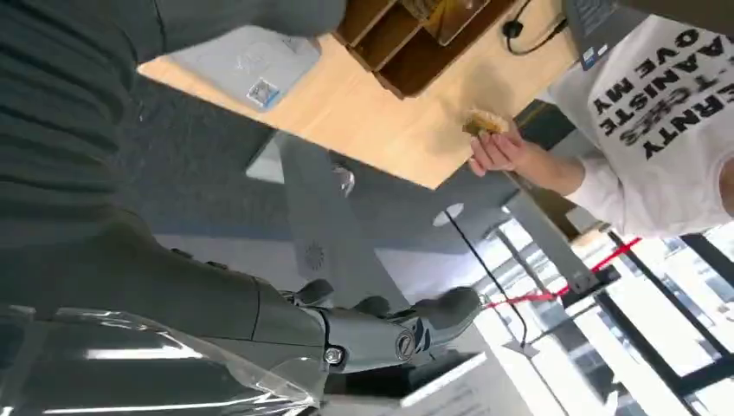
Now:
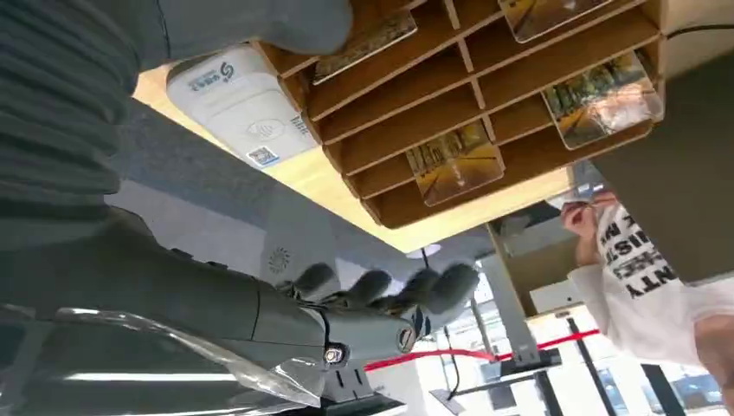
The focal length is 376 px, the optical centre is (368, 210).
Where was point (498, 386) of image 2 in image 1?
[564, 325]
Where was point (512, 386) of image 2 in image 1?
[577, 320]
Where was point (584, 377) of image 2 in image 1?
[648, 287]
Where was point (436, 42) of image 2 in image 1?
out of view
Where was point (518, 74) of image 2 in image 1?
out of view
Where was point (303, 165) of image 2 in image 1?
[308, 100]
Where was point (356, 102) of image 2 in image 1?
out of view
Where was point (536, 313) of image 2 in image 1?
[578, 233]
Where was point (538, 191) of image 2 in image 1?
[544, 74]
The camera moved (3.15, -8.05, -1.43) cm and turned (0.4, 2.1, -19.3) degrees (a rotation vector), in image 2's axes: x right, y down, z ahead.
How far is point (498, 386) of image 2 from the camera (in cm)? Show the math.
Match in image 1: (564, 325)
Lens distortion: small
Without the rotation = (564, 325) rotated by (-0.4, -2.1, 19.3) degrees = (499, 381)
Shift in y = 381 - 386 = -5 px, too small to triangulate
Depth ≈ 440.6 cm
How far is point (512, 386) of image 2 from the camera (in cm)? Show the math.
Match in image 1: (577, 320)
Lens distortion: small
Without the rotation = (577, 320) rotated by (-0.4, -2.1, 19.3) degrees = (513, 381)
Shift in y = 381 - 386 = -5 px, too small to triangulate
Depth ≈ 444.7 cm
